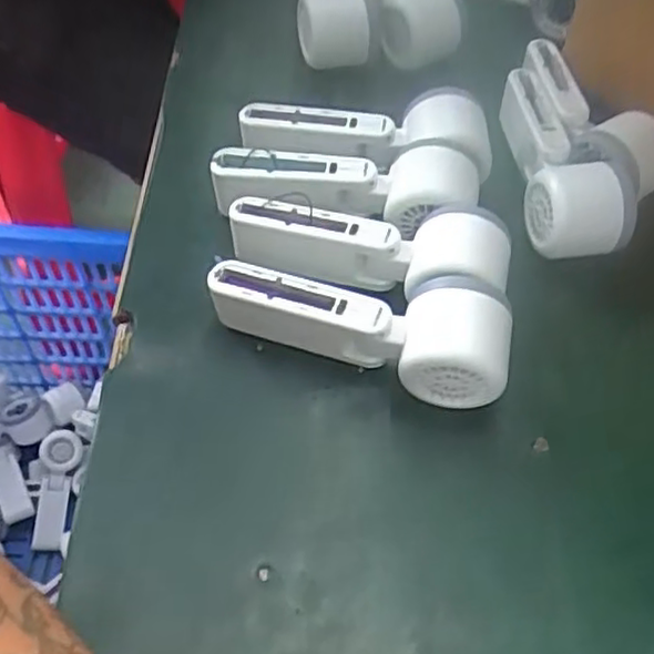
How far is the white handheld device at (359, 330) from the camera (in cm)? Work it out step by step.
Endpoints: (209, 271), (508, 379)
Actual span ~ 17.3 cm
Span in pixels = sqrt((508 - 209)**2 + (379 - 271)**2) = 318 px
Focal length ~ 740 px
Depth = focal length * actual span / span in pixels = 740 * 17.3 / 318 = 40.3 cm
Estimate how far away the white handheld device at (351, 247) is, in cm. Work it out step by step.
Endpoints: (232, 242), (510, 258)
Actual span ~ 16.4 cm
Span in pixels = sqrt((510 - 232)**2 + (258 - 242)**2) = 278 px
Depth = focal length * actual span / span in pixels = 740 * 16.4 / 278 = 43.7 cm
